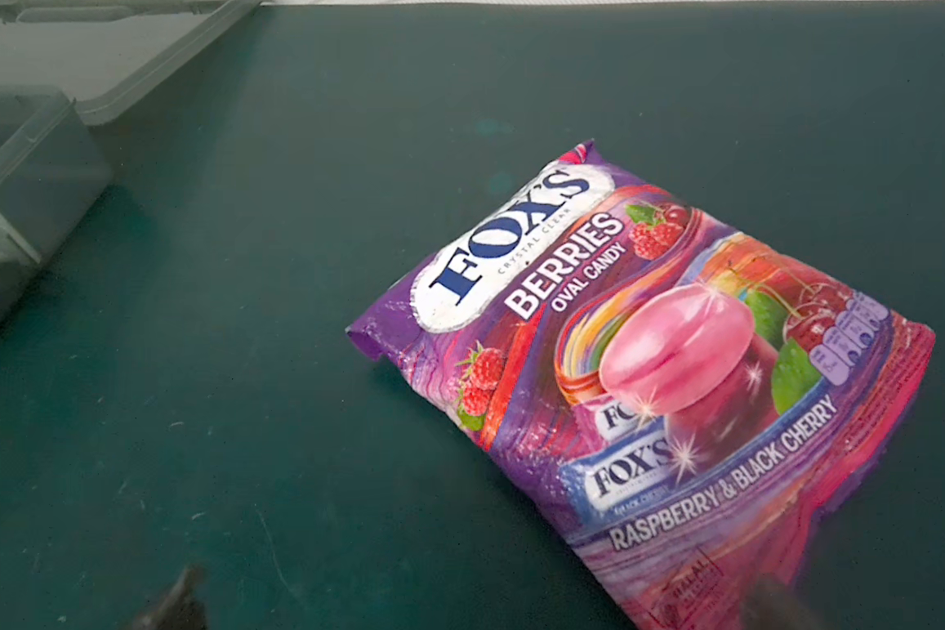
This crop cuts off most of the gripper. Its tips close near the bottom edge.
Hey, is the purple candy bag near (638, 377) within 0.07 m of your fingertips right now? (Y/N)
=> N
